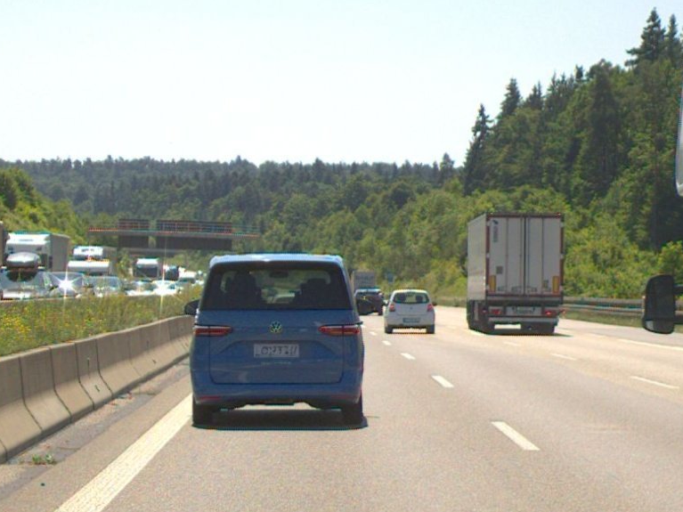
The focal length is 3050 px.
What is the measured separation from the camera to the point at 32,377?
28500 mm

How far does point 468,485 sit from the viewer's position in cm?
2258

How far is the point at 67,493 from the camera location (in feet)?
70.4

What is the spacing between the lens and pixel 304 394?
31.3 m

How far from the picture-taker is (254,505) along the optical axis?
67.1ft

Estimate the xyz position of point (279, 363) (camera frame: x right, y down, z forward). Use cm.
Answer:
(-64, 110, 3137)

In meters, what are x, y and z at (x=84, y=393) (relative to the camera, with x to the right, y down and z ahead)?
(-2.80, 1.48, 33.15)

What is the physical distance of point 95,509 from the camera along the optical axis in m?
19.7

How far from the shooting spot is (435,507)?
19877 mm

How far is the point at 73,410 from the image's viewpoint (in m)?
31.1

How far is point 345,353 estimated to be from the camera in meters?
31.4
